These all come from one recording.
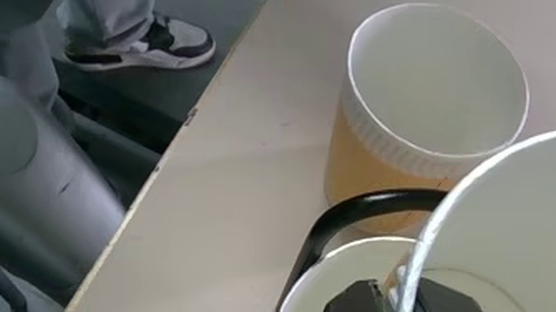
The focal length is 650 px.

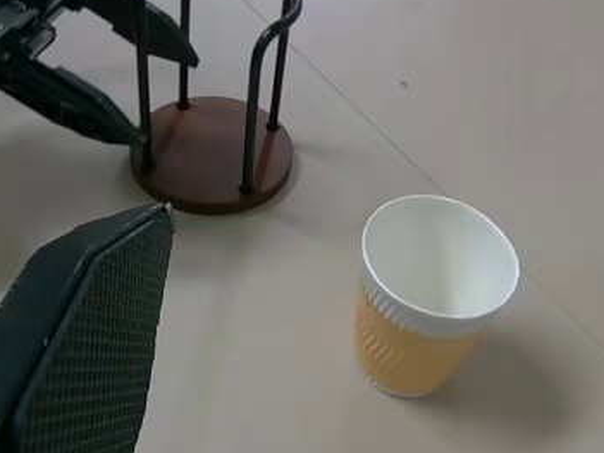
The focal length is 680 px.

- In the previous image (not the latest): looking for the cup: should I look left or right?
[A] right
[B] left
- A
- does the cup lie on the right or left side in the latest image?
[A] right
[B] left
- A
